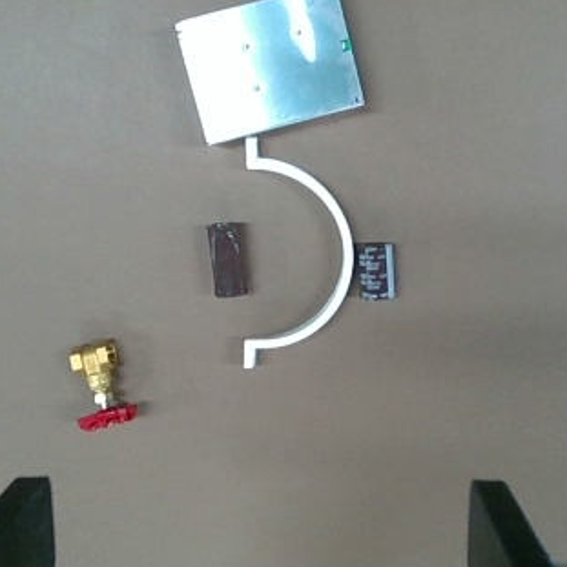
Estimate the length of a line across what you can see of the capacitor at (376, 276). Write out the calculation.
Physical span ≈ 4.9 cm
Opposite edges: (376, 243), (376, 299)
Span in pixels = 299 − 243 = 56 px
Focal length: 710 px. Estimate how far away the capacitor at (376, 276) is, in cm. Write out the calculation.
Distance = focal length × physical span ÷ span in pixels = 710 × 4.9 ÷ 56 = 62.1 cm
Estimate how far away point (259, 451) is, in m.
0.649
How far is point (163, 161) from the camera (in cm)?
61.0
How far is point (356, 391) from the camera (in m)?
0.639
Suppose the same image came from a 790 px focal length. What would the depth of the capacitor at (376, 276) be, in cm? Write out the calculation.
Distance = focal length × physical span ÷ span in pixels = 790 × 4.9 ÷ 56 = 69.1 cm
